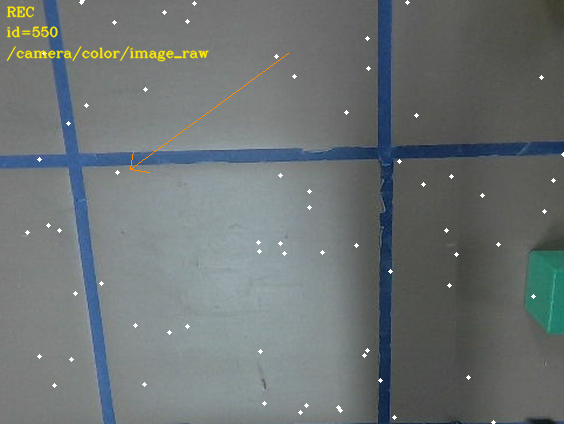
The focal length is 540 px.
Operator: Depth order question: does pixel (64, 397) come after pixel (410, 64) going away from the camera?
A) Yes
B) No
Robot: A) Yes
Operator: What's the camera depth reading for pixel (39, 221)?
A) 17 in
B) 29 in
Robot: A) 17 in
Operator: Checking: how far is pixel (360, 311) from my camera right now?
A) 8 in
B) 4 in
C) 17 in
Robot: C) 17 in
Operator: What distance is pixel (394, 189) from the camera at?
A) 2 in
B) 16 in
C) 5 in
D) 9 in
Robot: B) 16 in
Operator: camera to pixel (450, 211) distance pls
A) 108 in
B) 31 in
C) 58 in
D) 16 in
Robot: D) 16 in
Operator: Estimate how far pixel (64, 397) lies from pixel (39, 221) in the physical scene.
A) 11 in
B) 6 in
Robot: B) 6 in
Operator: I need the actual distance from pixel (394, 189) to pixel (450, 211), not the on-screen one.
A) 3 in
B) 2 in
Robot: B) 2 in
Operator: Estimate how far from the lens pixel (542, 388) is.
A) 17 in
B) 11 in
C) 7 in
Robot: A) 17 in
